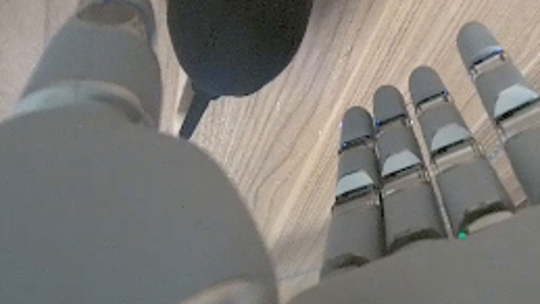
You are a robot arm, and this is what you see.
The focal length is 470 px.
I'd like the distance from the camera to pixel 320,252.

620 mm

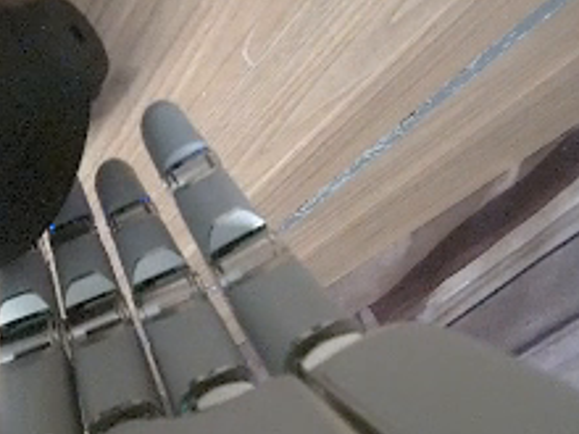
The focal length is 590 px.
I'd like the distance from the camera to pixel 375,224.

546 mm

